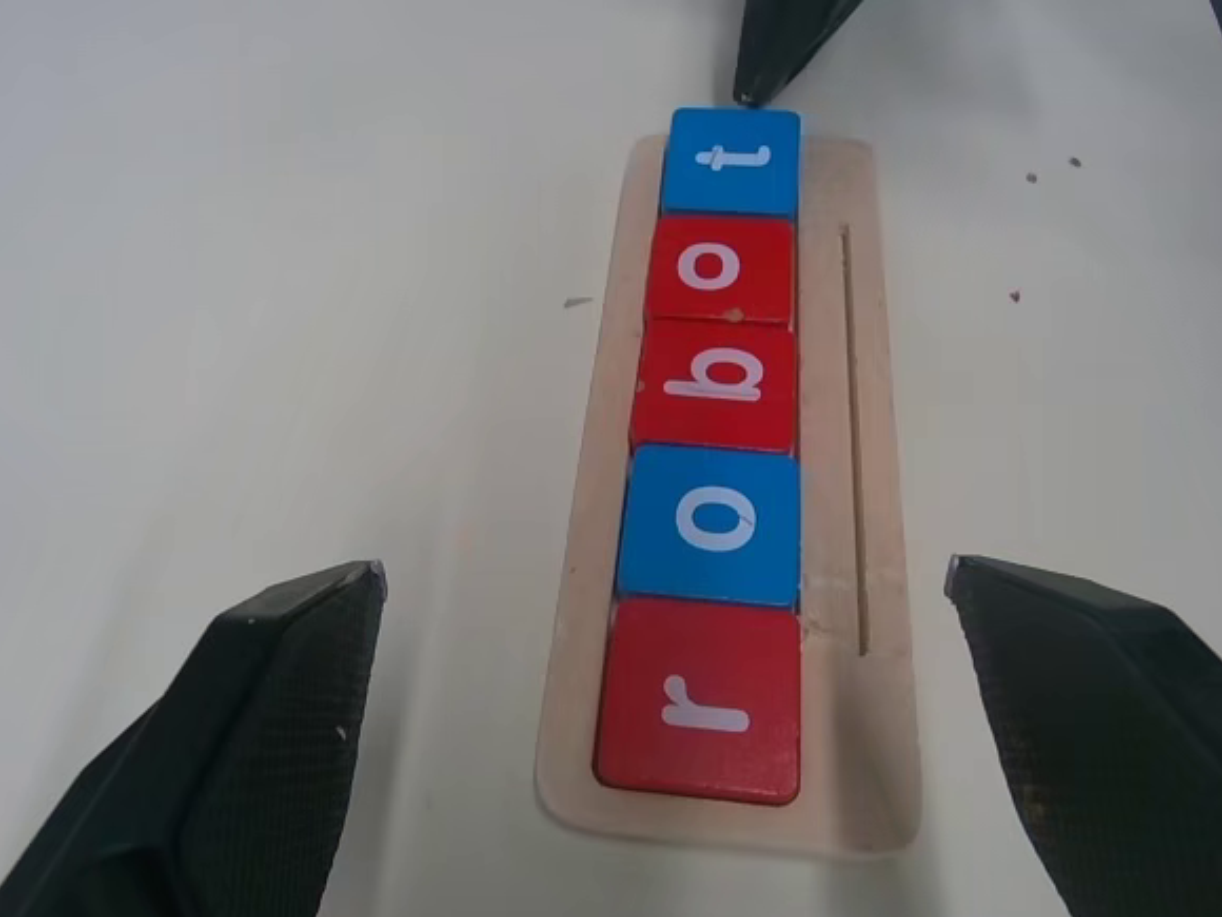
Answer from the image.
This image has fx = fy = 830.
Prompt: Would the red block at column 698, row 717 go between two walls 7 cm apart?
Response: Yes.

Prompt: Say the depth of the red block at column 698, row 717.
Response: 11.7 cm.

